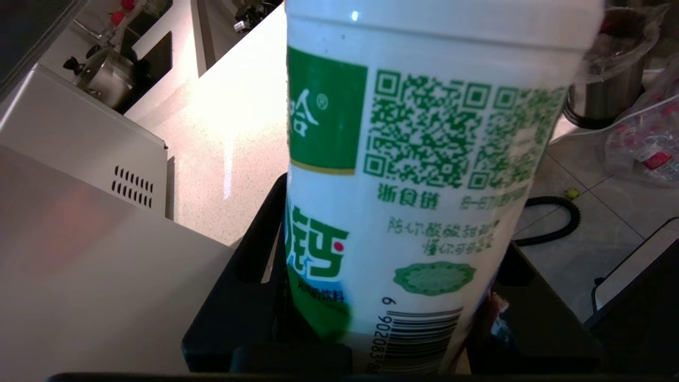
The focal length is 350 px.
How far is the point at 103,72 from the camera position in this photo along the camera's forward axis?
1.070 m

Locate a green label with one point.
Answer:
(424, 159)

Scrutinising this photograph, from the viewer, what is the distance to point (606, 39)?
94.2 cm

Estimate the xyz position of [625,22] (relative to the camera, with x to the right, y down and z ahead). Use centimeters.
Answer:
(77.9, -47.3, 93.5)

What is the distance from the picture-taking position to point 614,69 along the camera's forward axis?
0.896 metres

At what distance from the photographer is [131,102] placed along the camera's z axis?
1151mm

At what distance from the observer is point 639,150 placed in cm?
94.4

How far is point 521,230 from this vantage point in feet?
3.741

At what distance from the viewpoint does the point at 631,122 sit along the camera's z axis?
3.190 feet

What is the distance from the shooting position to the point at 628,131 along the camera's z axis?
0.971m
